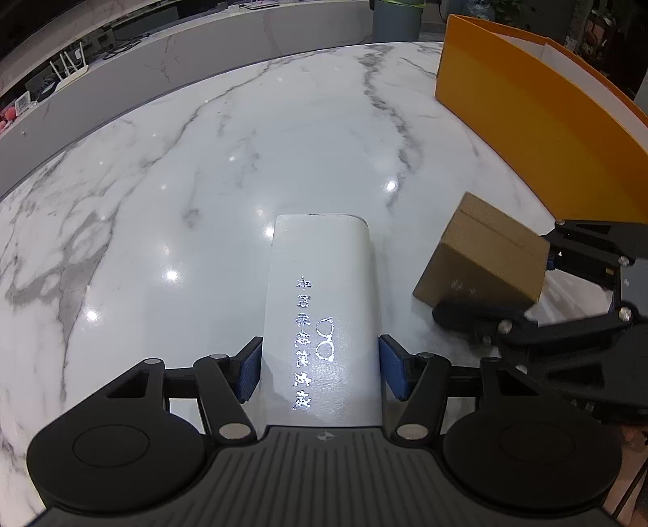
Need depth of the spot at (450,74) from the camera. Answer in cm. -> 26.7 centimeters
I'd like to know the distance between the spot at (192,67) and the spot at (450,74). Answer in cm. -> 139.9 centimeters
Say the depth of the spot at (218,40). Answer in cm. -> 107.1 centimeters
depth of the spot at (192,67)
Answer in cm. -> 112.7 centimeters
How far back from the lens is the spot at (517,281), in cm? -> 12.1 centimeters
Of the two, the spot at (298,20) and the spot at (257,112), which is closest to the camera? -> the spot at (257,112)
